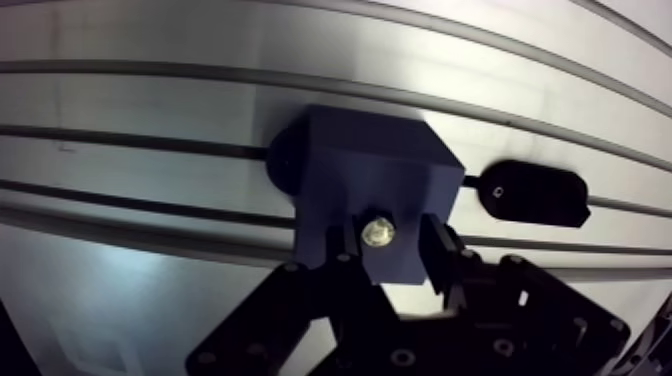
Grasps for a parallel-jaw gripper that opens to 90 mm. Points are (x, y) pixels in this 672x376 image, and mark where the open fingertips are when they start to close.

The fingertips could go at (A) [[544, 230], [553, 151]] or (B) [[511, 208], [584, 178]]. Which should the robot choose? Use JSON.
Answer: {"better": "A", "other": "slips"}

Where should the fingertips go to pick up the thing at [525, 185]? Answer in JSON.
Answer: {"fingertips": [[520, 230], [555, 150]]}

